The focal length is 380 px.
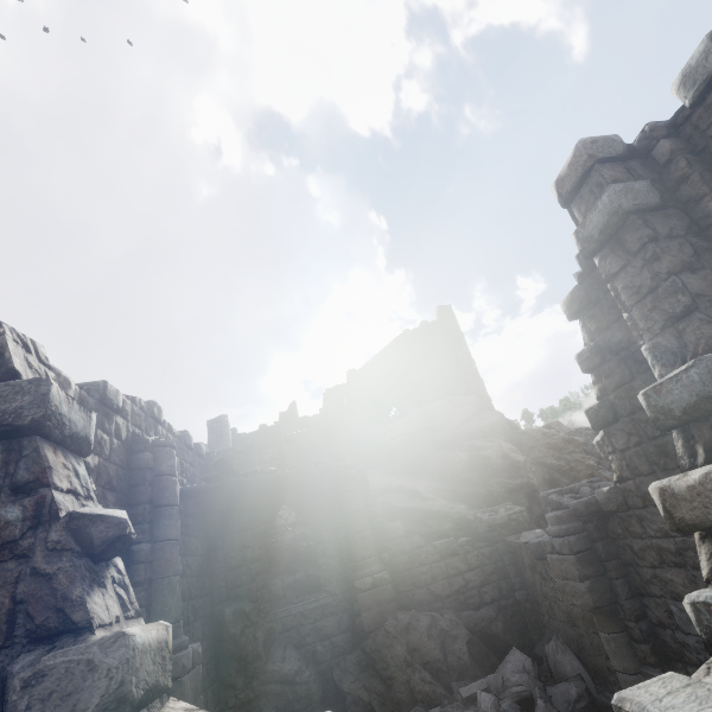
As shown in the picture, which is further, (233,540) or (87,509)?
(233,540)

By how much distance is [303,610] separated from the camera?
10.8m

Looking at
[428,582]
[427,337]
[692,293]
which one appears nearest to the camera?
[692,293]

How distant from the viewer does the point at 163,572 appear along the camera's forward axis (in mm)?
6883

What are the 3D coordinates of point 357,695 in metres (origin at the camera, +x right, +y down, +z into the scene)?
(0.05, 8.67, 9.62)

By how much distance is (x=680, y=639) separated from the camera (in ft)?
20.0

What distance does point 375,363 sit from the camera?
2980 centimetres

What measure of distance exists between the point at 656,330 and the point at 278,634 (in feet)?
38.1

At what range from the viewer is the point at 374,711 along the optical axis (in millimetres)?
9310

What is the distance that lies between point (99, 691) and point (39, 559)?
93 centimetres

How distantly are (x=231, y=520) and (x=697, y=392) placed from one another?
39.0 ft

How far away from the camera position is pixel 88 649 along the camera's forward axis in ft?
7.79

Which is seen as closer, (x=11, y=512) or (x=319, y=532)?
(x=11, y=512)

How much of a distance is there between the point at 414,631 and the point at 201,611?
5.42m

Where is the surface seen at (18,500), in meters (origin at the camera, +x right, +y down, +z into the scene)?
(-2.43, 1.04, 2.78)

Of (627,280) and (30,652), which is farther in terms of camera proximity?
(627,280)

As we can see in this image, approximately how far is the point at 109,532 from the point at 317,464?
6.01 meters

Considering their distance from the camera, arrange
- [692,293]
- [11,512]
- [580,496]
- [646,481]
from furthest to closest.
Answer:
[580,496], [646,481], [692,293], [11,512]

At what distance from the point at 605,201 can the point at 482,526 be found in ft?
36.3

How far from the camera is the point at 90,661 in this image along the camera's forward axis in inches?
92.5

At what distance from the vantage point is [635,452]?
6364 mm

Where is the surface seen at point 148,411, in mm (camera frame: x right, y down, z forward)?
(-4711, 1273, 8745)

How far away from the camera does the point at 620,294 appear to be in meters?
4.81
